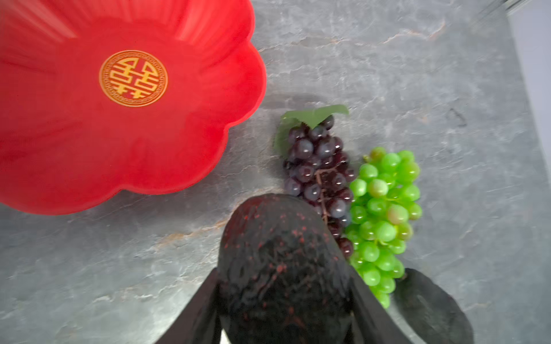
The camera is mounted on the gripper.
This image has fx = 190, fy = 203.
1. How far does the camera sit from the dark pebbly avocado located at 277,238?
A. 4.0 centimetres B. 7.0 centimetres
B
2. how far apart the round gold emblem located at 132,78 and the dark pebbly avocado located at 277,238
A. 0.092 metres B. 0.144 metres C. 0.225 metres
C
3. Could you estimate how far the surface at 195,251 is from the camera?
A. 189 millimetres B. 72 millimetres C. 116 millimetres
A
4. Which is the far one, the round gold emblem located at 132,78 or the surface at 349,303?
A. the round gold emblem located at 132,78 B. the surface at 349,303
A
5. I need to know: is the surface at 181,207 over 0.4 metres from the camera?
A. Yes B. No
B
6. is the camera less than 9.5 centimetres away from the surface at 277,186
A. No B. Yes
A
